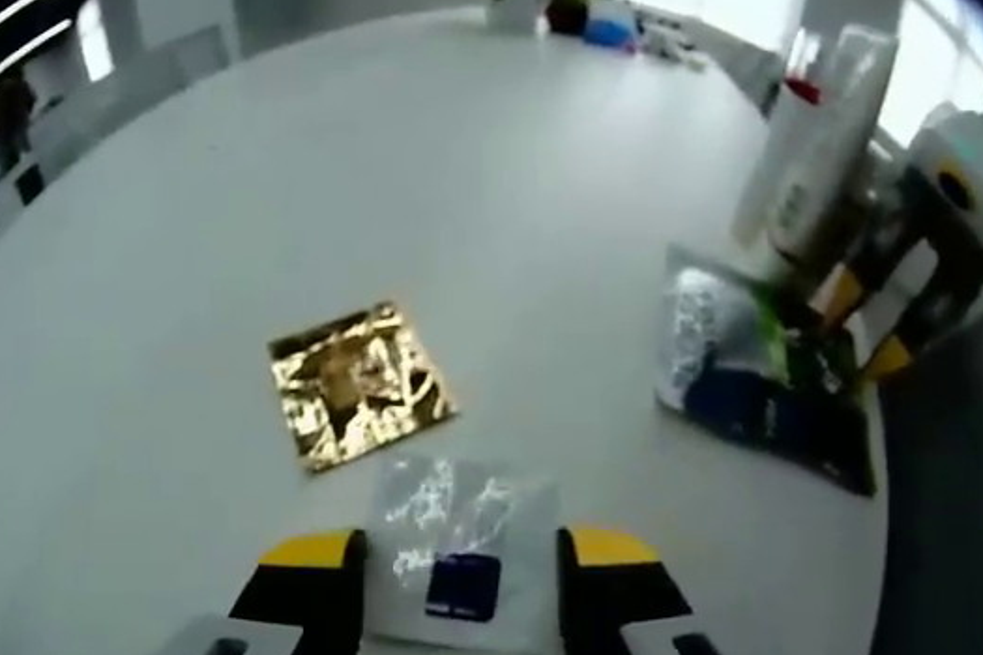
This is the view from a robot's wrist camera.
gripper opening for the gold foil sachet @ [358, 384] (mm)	63
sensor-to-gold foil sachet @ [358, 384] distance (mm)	156
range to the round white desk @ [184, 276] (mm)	200
